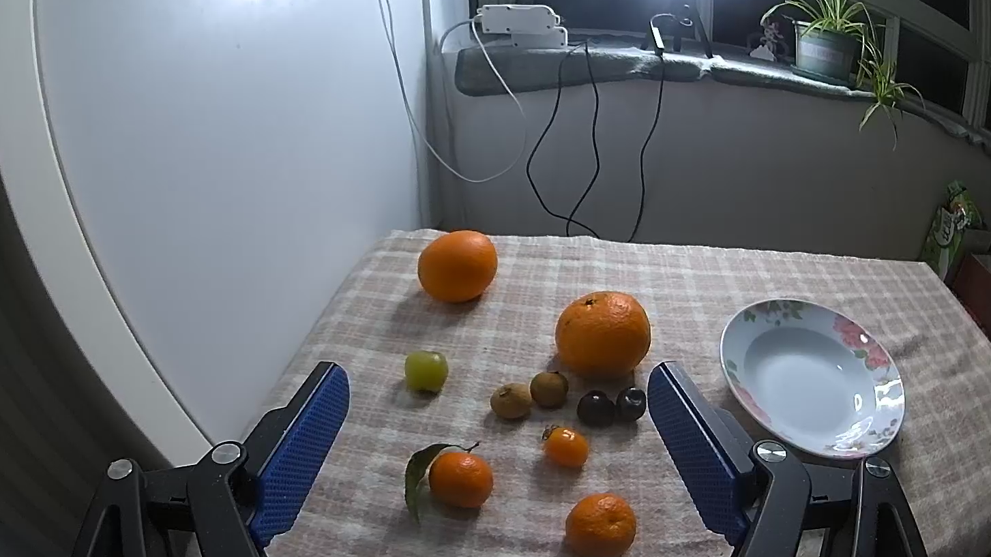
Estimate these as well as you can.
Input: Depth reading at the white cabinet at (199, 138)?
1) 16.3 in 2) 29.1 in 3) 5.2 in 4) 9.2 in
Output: 4
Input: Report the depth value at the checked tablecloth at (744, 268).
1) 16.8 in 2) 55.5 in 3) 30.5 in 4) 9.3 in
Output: 1
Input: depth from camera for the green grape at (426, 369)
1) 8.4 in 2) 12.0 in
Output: 2
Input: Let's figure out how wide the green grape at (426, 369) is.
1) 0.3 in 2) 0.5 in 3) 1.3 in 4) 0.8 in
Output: 3
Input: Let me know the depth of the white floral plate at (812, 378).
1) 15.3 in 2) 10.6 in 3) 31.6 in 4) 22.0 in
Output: 2
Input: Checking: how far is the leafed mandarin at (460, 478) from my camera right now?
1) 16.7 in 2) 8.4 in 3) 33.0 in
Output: 2
